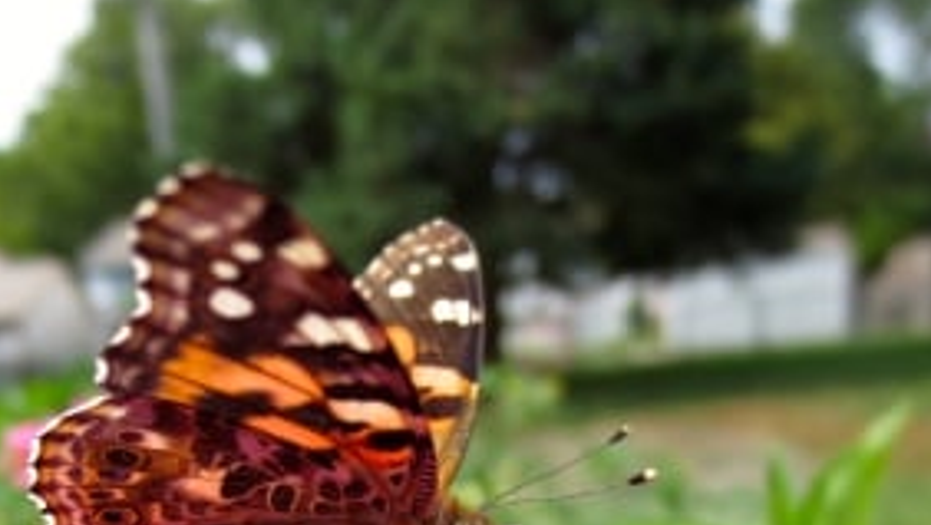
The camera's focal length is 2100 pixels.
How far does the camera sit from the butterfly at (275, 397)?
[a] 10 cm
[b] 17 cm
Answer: [b] 17 cm
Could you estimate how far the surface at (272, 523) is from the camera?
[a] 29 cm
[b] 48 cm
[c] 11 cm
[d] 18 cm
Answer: [d] 18 cm
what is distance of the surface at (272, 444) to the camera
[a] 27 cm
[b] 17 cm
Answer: [b] 17 cm
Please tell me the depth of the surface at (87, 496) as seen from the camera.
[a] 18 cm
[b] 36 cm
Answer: [a] 18 cm
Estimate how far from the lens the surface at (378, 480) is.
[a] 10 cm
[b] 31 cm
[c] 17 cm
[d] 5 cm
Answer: [c] 17 cm
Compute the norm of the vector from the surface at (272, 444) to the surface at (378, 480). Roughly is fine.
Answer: 1 cm
